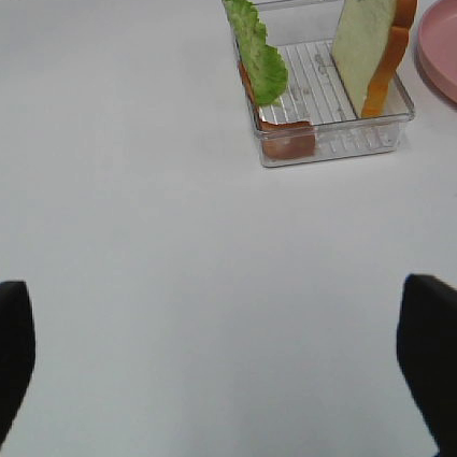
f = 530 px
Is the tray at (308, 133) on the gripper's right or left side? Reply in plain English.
I'd say right.
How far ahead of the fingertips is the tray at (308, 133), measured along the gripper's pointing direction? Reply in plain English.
Around 12.4in forward.
